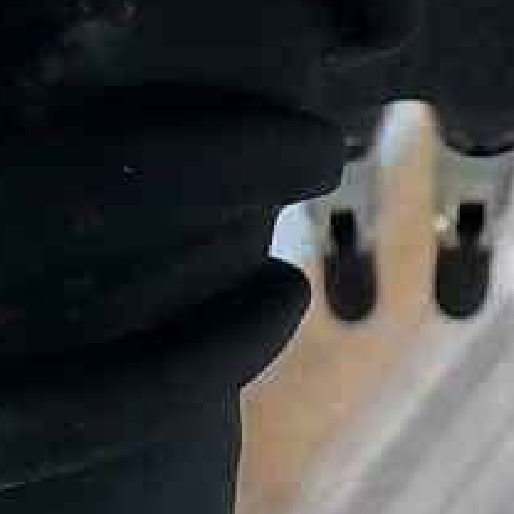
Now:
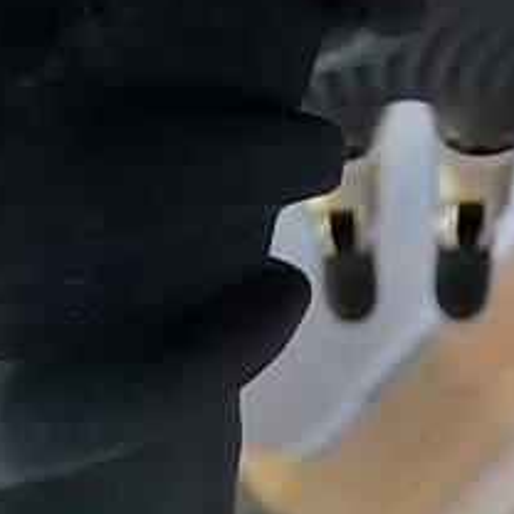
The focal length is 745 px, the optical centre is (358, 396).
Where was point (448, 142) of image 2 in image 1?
on the gripper
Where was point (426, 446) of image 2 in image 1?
out of view
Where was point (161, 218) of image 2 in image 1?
on the gripper
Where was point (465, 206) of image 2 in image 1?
on the gripper
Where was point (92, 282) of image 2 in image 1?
on the gripper
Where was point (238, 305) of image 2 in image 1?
on the gripper
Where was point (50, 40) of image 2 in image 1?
on the gripper
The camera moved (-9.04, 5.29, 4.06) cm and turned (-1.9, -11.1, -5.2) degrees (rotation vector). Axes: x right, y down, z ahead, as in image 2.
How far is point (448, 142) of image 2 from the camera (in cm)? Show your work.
In image 1: it moves with the camera, so can't triangulate
Depth ≈ 13.0 cm
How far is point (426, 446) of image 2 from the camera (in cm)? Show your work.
In image 1: out of view, so can't triangulate
Depth ≈ 56.7 cm
